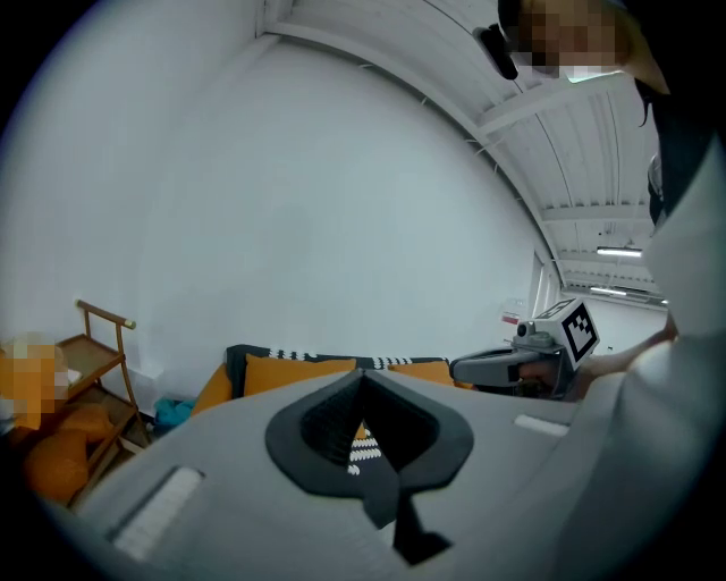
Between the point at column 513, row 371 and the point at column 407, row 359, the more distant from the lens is the point at column 407, row 359.
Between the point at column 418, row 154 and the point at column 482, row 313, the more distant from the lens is the point at column 482, row 313.
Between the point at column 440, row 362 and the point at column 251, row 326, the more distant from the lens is the point at column 440, row 362.
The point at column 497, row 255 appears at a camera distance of one thousand five hundred sixty-five millimetres.
